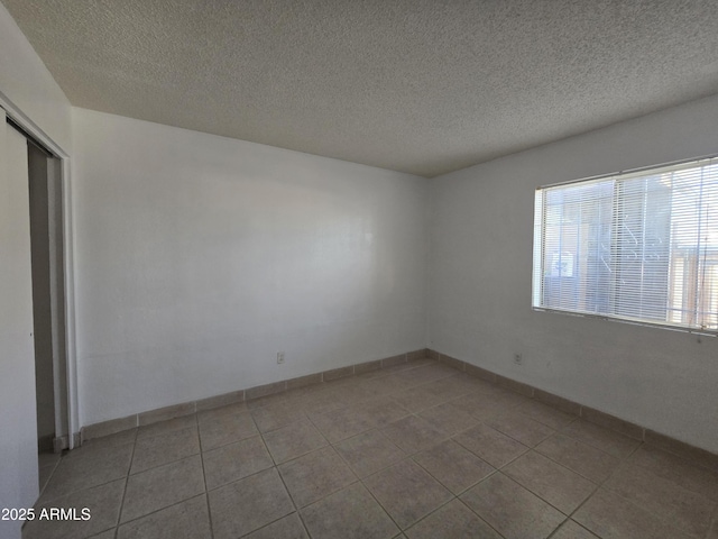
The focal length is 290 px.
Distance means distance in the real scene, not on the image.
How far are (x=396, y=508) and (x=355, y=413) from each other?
1006 mm

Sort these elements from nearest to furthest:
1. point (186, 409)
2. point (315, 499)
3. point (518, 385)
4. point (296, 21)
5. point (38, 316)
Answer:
point (296, 21) → point (315, 499) → point (38, 316) → point (186, 409) → point (518, 385)

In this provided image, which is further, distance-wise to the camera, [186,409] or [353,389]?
[353,389]

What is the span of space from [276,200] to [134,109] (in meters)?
1.24

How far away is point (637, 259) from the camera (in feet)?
7.38

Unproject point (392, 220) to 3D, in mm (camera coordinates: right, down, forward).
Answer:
(433, -638, 3740)

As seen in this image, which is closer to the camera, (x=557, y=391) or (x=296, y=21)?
(x=296, y=21)

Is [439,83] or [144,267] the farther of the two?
[144,267]

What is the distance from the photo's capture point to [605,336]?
241cm

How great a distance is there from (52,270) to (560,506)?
355cm

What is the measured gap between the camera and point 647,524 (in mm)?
1509

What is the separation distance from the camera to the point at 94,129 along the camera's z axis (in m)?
2.17

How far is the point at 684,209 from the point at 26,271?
13.7ft

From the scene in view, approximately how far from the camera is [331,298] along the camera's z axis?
3295 millimetres

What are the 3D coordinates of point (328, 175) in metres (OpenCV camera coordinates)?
(-0.35, -1.05, 3.20)

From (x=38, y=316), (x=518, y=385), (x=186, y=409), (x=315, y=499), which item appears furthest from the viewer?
(x=518, y=385)

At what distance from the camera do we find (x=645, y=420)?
7.21 feet

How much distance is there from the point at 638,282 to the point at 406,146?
2248 mm

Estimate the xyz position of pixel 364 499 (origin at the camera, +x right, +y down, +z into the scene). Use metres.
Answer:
(0.03, 1.33, 1.66)

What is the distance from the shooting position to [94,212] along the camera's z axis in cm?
218

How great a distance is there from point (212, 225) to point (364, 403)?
2.19m

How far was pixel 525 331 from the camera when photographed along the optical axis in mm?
2951

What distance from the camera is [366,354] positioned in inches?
141
